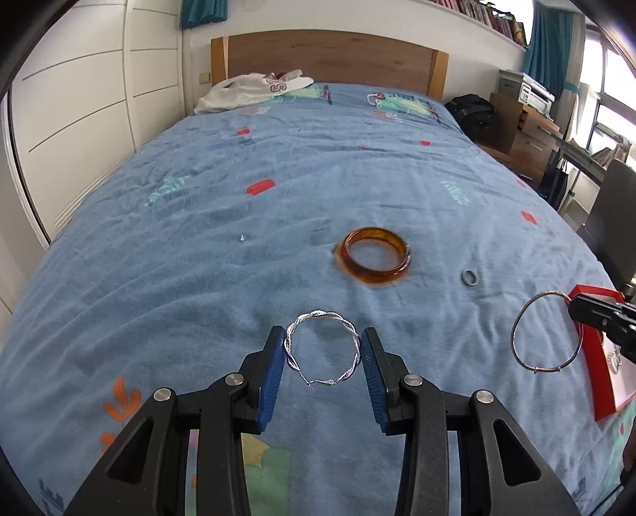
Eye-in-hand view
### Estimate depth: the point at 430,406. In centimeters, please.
6 cm

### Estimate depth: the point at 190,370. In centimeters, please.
16 cm

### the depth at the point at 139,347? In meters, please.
0.17 m

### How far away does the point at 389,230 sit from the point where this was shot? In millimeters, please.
276 mm

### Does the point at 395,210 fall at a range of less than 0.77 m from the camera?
yes

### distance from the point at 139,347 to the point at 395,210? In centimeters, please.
34 cm

